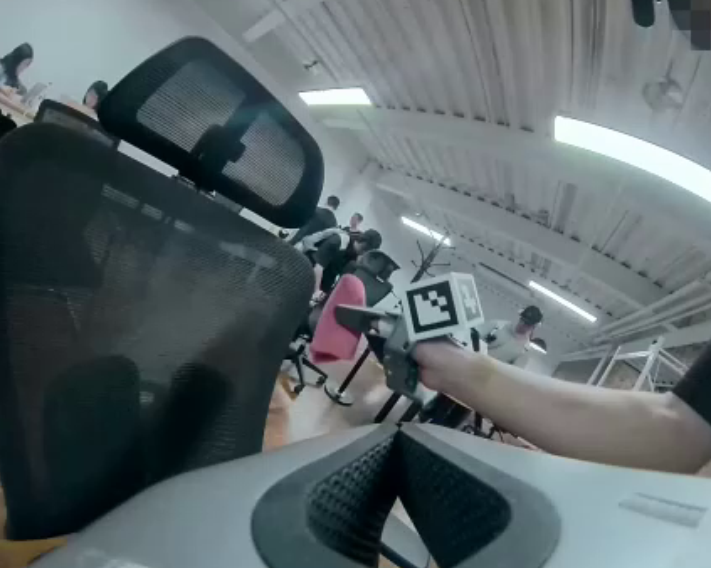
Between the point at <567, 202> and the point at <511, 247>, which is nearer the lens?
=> The point at <567, 202>.
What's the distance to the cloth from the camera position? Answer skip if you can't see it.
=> 36 cm.
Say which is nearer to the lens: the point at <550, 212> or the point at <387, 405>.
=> The point at <387, 405>.
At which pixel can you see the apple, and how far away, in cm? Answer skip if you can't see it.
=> skip
